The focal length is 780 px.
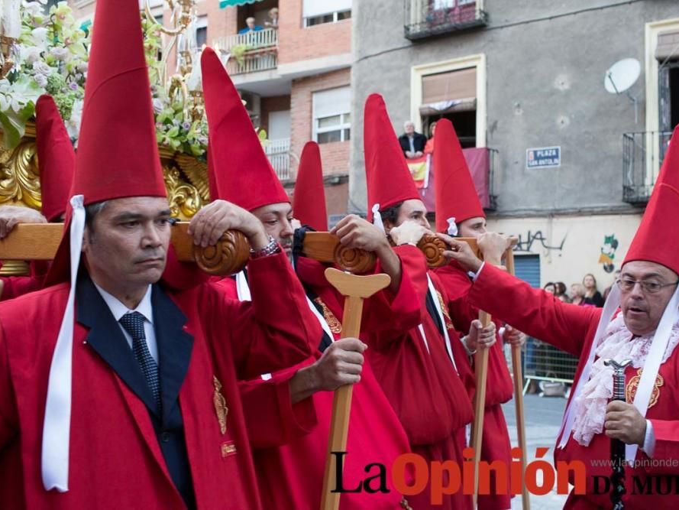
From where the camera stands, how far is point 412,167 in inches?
644

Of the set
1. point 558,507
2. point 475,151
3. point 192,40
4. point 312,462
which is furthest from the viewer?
point 475,151

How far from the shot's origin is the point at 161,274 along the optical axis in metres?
2.13

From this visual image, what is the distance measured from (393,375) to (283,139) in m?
18.3

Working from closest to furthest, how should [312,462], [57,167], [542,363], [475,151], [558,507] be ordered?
[312,462]
[57,167]
[558,507]
[542,363]
[475,151]

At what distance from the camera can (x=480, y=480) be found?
4.32 metres

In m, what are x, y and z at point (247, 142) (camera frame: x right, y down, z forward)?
(-0.30, -0.37, 2.54)

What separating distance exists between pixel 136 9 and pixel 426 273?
6.03 feet

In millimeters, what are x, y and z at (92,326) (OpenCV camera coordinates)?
(-636, 185, 2022)

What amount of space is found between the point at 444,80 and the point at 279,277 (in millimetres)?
15220

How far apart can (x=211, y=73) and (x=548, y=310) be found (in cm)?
189

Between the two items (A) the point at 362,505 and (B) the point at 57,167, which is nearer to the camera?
(A) the point at 362,505

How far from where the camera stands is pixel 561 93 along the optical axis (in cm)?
1508

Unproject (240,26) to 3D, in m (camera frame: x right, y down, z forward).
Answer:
(-2.82, -6.49, 22.19)

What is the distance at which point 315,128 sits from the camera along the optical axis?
66.1ft

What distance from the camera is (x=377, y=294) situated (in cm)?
302

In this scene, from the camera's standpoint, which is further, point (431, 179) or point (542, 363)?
point (431, 179)

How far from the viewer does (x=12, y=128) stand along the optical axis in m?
3.41

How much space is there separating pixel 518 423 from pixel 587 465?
1781 mm

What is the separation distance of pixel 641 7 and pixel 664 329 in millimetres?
12808

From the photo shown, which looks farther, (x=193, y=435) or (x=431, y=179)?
(x=431, y=179)

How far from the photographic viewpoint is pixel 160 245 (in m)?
2.10

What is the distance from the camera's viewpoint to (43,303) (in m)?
2.01
